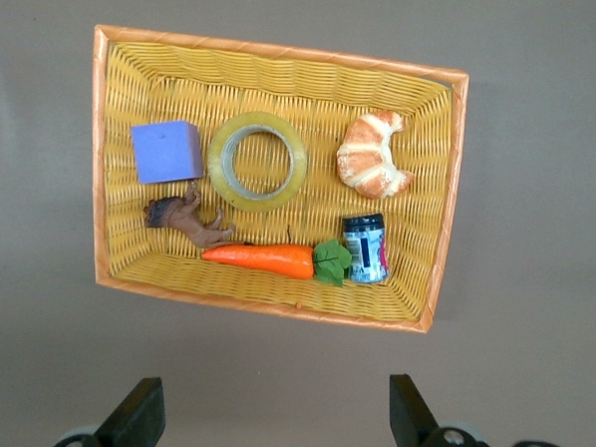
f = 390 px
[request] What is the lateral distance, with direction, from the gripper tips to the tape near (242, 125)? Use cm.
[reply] Left by 5.3 centimetres.
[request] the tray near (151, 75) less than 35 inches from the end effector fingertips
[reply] Yes.
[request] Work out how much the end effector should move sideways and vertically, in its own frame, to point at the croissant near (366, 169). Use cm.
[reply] Right by 8.3 centimetres, then up by 10.8 centimetres.
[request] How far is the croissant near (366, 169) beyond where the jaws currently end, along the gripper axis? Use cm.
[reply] Approx. 27.8 centimetres.
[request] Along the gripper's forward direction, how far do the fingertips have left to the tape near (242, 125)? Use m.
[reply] Approx. 0.282 metres.
